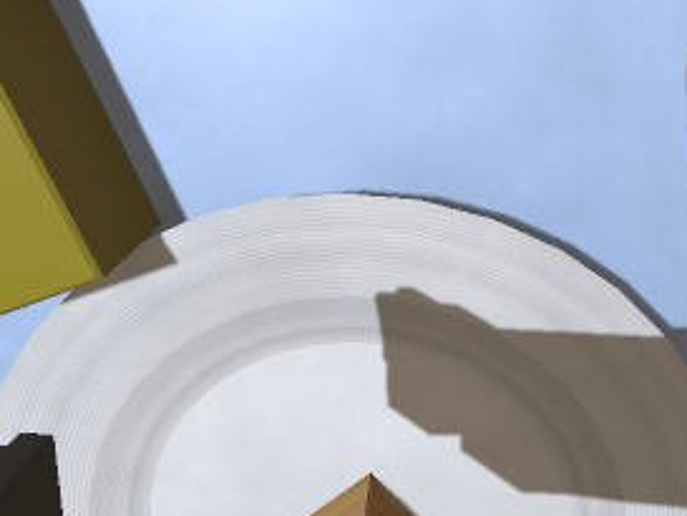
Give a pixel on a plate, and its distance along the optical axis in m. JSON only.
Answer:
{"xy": [413, 393], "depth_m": 0.274}

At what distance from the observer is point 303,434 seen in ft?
0.934

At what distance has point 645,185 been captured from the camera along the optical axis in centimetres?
24.2

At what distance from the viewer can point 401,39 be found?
0.235 metres

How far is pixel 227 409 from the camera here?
284 millimetres

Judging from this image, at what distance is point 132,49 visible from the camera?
0.807 ft
